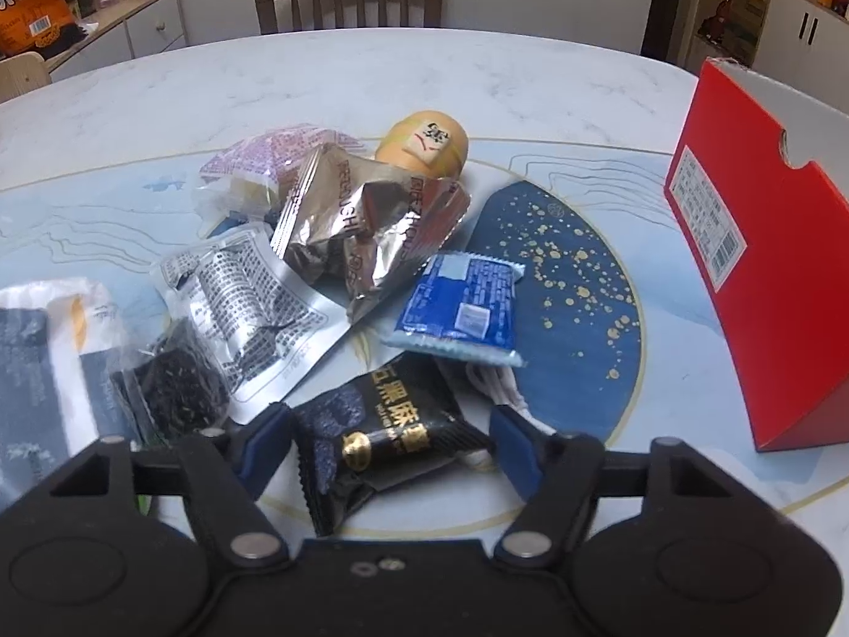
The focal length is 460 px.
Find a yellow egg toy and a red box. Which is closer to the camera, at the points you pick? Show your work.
Yellow egg toy: pixel (429, 143), depth ≈ 23.5 cm
Red box: pixel (775, 285), depth ≈ 16.3 cm
Depths: 16.3 < 23.5
Closer: red box
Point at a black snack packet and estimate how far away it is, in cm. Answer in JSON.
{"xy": [379, 434], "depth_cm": 13.6}
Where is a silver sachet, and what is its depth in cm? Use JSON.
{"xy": [243, 291], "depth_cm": 20.3}
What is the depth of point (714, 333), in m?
0.209
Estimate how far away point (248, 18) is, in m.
1.005
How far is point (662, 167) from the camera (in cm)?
31.3
